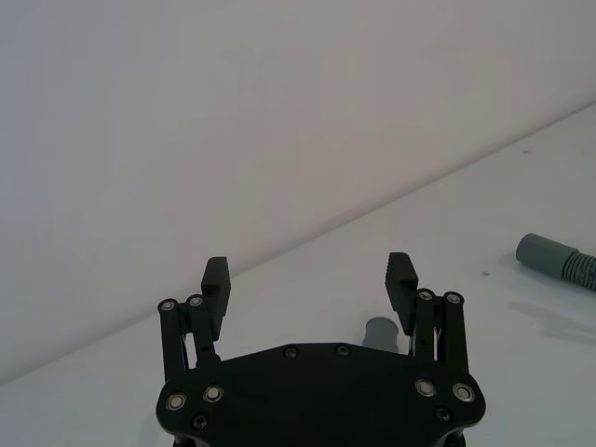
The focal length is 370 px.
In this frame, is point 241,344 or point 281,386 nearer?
point 281,386

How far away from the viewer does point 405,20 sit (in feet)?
1.282

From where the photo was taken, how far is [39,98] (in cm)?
26.2

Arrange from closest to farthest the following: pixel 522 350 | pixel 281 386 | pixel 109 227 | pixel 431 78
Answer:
1. pixel 281 386
2. pixel 522 350
3. pixel 109 227
4. pixel 431 78

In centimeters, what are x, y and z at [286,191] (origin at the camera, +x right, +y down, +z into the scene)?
(-1.2, -3.6, 40.0)

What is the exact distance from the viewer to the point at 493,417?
220mm

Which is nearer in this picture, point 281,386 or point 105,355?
point 281,386

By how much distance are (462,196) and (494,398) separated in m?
0.275

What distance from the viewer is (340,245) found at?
0.402 meters

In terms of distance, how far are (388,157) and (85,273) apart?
35.2 centimetres

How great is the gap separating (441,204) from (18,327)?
44.9cm

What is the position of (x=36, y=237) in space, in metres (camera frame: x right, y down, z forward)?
(-0.211, 0.011, 0.294)

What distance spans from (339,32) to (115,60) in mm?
208

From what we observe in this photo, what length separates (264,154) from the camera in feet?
1.209

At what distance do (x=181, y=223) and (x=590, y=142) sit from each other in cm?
57.4

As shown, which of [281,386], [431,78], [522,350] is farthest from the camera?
[431,78]

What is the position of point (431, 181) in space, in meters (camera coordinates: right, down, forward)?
(0.187, -0.061, 0.509)

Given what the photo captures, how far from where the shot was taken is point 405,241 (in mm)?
387

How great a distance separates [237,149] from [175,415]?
28.5 cm

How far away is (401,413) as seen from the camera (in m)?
0.096

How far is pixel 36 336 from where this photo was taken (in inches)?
12.79

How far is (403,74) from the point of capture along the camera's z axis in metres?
0.417
